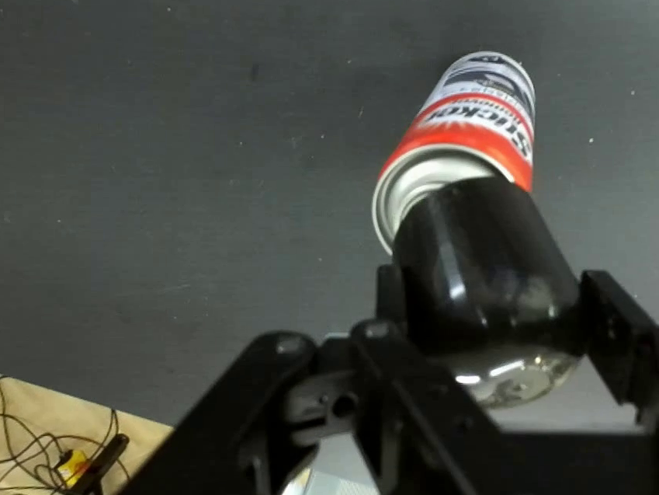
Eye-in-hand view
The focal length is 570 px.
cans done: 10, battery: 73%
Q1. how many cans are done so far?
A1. 10 cans are done so far.

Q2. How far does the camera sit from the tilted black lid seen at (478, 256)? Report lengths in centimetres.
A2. Approximately 14.8 cm

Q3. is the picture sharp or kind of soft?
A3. a bit soft and grainy

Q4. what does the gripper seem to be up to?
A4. it seems to be putting a black cap on a spray can or taking it off.

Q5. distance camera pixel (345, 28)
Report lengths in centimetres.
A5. Approximately 30.8 cm

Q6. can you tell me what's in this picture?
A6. a black gripper is holding a shiny black cap-like object at the end of a red and white spray can lying on a dark surface.

